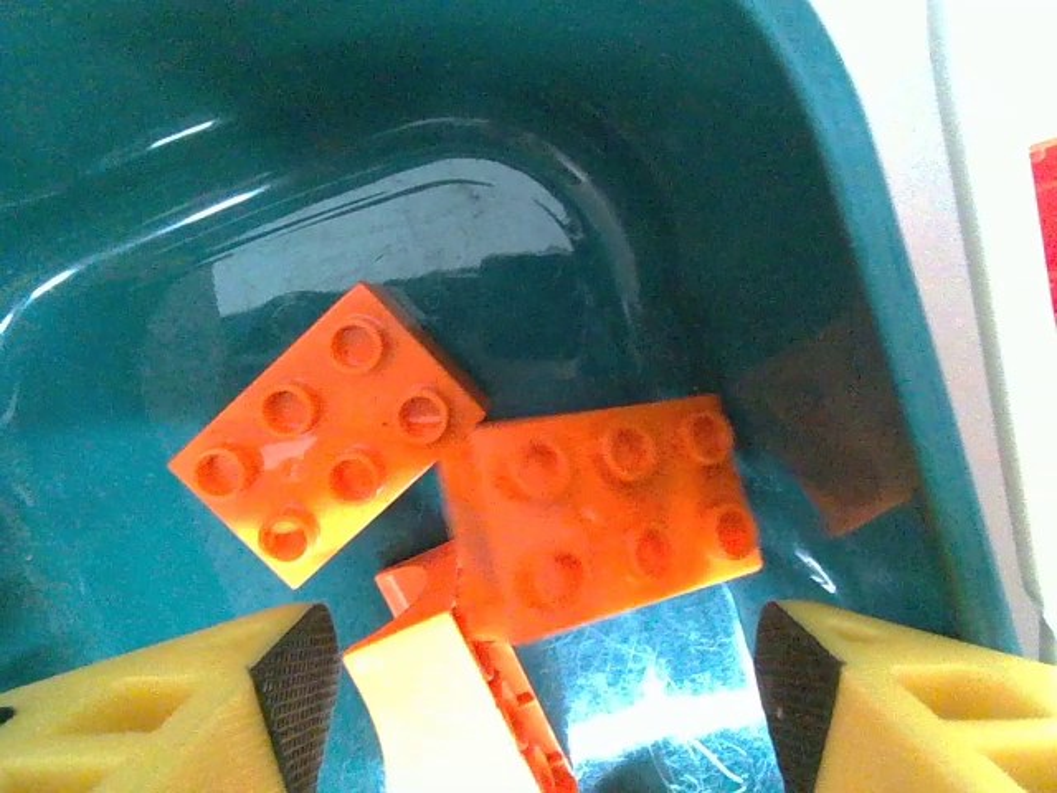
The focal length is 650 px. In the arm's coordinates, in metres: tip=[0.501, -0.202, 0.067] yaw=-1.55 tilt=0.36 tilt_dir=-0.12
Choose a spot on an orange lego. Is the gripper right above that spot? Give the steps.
Orange lego: at (357, 408)
Spot straight below the gripper: (545, 627)
Gap right in the picture ≈ -0.030 m
Gap up in the picture ≈ 0.032 m
Picture right, in the arm's axes = (cos(yaw), sin(yaw)) = (cos(-1.55), sin(-1.55)) = (0.021, -1.000)
Picture up, in the arm's axes = (-sin(yaw), cos(yaw)) = (1.000, 0.021)
Move = gap right · picture right + gap up · picture up = -0.030 · (0.021, -1.000) + 0.032 · (1.000, 0.021) = (0.031, 0.031) m
Target = tip + move = (0.501, -0.202) + (0.031, 0.031) = (0.532, -0.171) m
Length of the move = √(0.031² + 0.031²) = 0.044 m
Lined up (within 0.02 m)? 0.044 ≥ 0.02, so no
